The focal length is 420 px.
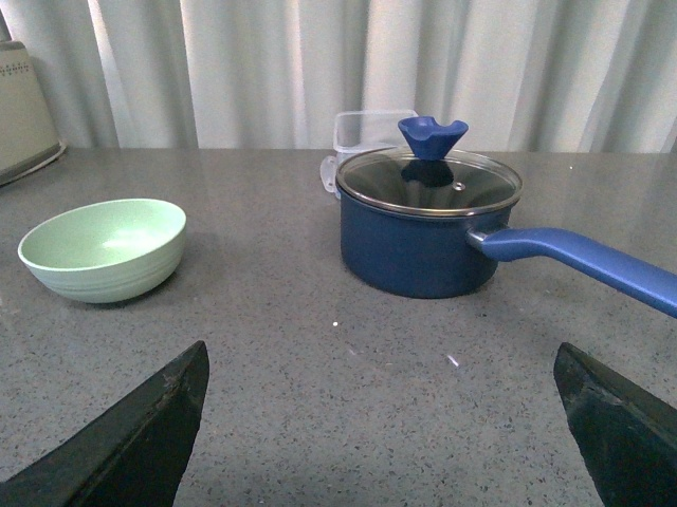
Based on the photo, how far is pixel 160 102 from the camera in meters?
0.759

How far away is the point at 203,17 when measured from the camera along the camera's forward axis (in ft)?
2.194

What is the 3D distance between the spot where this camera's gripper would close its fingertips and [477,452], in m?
0.191

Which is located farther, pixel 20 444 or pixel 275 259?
pixel 275 259

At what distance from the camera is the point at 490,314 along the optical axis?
363mm

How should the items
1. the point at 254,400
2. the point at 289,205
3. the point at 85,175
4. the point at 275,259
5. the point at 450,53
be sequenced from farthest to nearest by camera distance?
the point at 450,53, the point at 85,175, the point at 289,205, the point at 275,259, the point at 254,400

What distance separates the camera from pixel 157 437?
76 millimetres

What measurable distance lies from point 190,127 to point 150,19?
0.184 meters

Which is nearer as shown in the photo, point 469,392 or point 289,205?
point 469,392

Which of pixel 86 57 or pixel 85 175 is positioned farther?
pixel 86 57

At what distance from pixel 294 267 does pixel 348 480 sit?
22.9 centimetres

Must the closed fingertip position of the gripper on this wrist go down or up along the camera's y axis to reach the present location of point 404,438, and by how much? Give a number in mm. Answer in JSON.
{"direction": "down", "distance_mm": 88}

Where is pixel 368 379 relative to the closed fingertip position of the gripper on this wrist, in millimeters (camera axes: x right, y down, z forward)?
(13, 63, 198)

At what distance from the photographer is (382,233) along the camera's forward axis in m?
0.354

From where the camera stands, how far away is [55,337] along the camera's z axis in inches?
13.21

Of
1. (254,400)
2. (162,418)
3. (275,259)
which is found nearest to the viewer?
(162,418)

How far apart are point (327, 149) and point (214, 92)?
221 millimetres

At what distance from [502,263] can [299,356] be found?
0.239 metres

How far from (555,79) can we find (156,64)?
2.313 feet

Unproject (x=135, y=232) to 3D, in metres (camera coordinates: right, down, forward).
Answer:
(-0.211, -0.027, 0.436)

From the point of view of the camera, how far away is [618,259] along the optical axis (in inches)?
9.92

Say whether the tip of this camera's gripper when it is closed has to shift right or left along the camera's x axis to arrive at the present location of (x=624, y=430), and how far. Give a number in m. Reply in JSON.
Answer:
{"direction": "right", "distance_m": 0.046}

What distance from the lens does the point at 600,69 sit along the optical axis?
2.273 ft

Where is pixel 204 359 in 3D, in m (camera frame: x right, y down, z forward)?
(-0.031, 0.024, 0.098)

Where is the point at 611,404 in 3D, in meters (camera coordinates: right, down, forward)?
(0.053, 0.028, 0.081)

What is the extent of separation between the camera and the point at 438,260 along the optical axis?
352mm

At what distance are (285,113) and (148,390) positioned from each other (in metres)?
0.747
